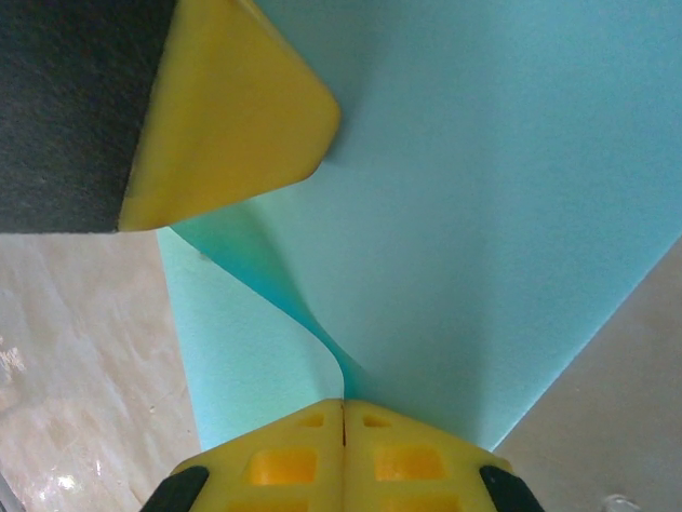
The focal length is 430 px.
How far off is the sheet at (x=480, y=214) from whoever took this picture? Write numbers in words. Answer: Seven centimetres
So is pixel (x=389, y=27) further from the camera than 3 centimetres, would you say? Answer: Yes
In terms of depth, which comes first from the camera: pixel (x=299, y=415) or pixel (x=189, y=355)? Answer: Pixel (x=299, y=415)
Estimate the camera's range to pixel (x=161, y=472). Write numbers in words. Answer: Fourteen centimetres
